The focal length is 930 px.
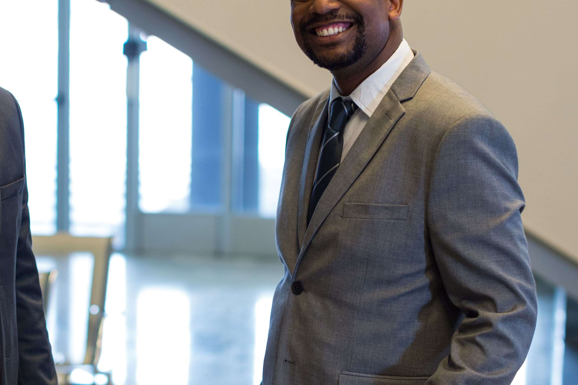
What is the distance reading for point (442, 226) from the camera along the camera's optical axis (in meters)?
1.58

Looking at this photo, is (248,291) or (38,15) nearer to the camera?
(248,291)

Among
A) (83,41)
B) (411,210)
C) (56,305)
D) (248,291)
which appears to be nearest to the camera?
(411,210)

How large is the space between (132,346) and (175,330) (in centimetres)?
55

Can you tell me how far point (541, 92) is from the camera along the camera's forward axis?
3.46m

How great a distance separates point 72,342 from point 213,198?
3.96 metres

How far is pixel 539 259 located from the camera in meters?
3.54

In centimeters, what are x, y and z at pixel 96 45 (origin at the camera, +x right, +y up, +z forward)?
(-201, 154, 967)

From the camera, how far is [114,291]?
791 centimetres

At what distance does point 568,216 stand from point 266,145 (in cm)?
645

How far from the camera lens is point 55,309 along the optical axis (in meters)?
4.52

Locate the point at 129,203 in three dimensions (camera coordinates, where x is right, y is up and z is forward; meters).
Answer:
(-1.68, -0.12, 9.77)

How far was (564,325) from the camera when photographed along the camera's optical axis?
7.33 m

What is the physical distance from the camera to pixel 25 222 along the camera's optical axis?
1744mm

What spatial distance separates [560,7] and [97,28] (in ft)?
22.8

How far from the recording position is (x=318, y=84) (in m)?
3.57

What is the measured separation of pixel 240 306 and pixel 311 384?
5.98 meters

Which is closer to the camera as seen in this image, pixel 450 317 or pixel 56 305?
pixel 450 317

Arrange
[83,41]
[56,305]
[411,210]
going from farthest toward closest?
[83,41]
[56,305]
[411,210]

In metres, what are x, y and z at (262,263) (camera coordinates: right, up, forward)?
(-0.27, -0.73, 9.51)

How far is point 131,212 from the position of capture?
977 cm

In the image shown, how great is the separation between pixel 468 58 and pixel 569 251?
0.78m

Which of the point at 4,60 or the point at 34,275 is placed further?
the point at 4,60
